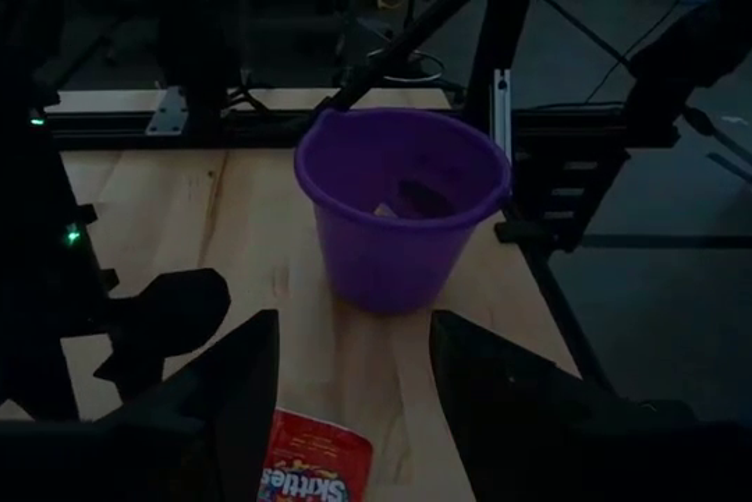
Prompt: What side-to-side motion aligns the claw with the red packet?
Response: left: 1 cm

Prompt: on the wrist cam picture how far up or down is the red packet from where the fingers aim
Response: down: 18 cm

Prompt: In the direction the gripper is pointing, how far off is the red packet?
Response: 14 cm

